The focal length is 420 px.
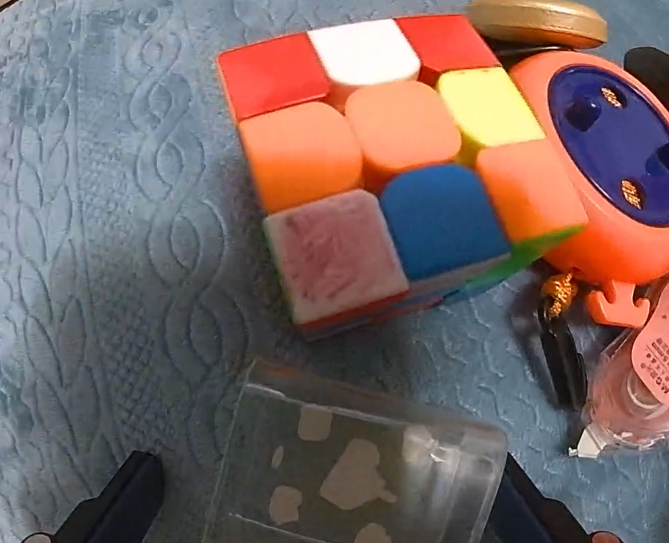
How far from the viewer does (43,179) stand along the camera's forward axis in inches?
4.65

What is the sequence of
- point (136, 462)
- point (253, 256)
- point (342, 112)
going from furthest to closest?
1. point (253, 256)
2. point (136, 462)
3. point (342, 112)

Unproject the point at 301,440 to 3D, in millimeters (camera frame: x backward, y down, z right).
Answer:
(-93, 40, -8)

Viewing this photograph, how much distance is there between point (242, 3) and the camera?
139mm

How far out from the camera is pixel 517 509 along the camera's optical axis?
76mm

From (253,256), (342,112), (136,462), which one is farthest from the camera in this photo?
(253,256)

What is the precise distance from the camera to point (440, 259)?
5.9 centimetres

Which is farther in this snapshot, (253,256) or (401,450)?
(253,256)

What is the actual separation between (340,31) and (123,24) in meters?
0.127

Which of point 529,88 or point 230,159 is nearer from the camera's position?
point 529,88

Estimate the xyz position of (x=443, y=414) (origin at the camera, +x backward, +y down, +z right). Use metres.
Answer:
(-0.100, 0.036, 0.028)

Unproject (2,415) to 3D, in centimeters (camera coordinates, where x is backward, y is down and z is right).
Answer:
(-9.7, 4.1, -10.8)

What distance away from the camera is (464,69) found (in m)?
0.069

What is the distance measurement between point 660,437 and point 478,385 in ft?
0.206

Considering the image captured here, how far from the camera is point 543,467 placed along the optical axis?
9.9 centimetres

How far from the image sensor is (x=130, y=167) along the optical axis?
0.390ft

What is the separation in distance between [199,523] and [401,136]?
105mm

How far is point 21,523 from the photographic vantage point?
88 millimetres

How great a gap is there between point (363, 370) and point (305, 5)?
5.37 inches

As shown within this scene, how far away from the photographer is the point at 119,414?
0.100 m

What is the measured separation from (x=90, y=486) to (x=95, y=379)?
0.033 metres

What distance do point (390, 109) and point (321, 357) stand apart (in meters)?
0.065
